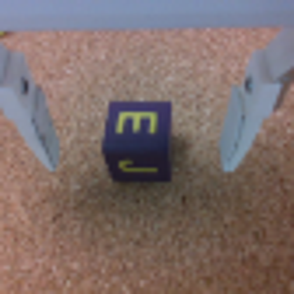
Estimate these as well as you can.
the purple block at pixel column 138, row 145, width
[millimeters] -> 32 millimeters, roughly.
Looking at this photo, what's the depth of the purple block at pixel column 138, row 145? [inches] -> The purple block at pixel column 138, row 145 sits about 7.2 inches away.
